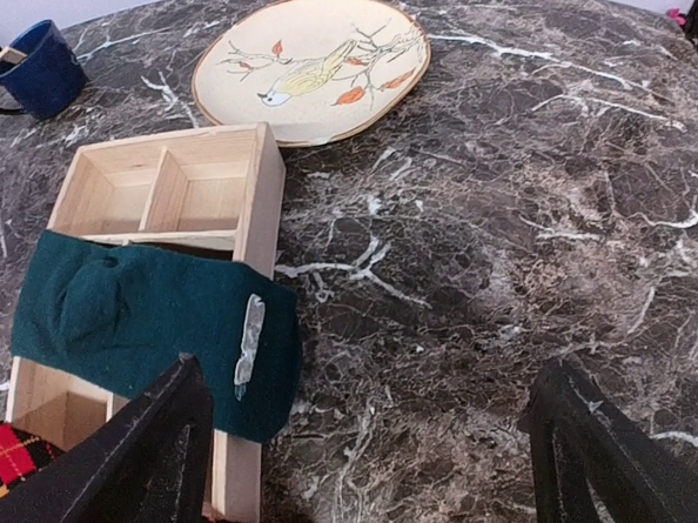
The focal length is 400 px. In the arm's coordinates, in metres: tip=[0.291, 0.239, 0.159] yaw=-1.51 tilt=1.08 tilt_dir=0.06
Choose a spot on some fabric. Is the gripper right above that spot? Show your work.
Fabric: at (106, 314)
Spot straight below the gripper: (371, 415)
Gap right in the image ≈ -0.137 m
Gap up in the image ≈ 0.037 m
Image right, in the arm's axes = (cos(yaw), sin(yaw)) = (cos(-1.51), sin(-1.51)) = (0.061, -0.998)
Image up, in the arm's axes = (-sin(yaw), cos(yaw)) = (0.998, 0.061)
Move = gap right × image right + gap up × image up = -0.137 × (0.061, -0.998) + 0.037 × (0.998, 0.061) = (0.029, 0.139) m
Target = tip + move = (0.291, 0.239) + (0.029, 0.139) = (0.320, 0.378) m
Distance to move = √(0.029² + 0.139²) = 0.142 m
Lined up (within 0.02 m)? 0.142 ≥ 0.02, so no
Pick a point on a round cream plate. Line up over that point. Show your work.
Round cream plate: at (317, 65)
Spot straight below the gripper: (371, 415)
Gap right in the image ≈ -0.045 m
Gap up in the image ≈ 0.271 m
Image right, in the arm's axes = (cos(yaw), sin(yaw)) = (cos(-1.51), sin(-1.51)) = (0.061, -0.998)
Image up, in the arm's axes = (-sin(yaw), cos(yaw)) = (0.998, 0.061)
Move = gap right × image right + gap up × image up = -0.045 × (0.061, -0.998) + 0.271 × (0.998, 0.061) = (0.268, 0.061) m
Target = tip + move = (0.291, 0.239) + (0.268, 0.061) = (0.559, 0.300) m
Distance to move = √(0.268² + 0.061²) = 0.275 m
Lined up to begin with (within 0.02 m)? 0.275 ≥ 0.02, so no
